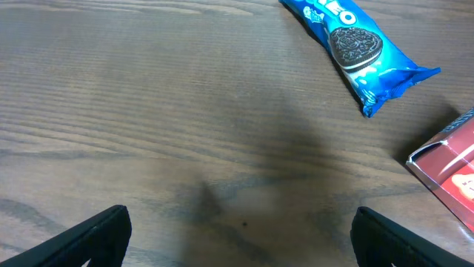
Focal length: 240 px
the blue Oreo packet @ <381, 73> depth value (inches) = 7.1
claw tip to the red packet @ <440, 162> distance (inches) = 5.3
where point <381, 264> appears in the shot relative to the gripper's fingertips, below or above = below
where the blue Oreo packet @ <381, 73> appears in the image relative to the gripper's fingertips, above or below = above
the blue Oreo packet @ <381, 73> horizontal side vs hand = right
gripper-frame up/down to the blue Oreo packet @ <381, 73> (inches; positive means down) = -1.3
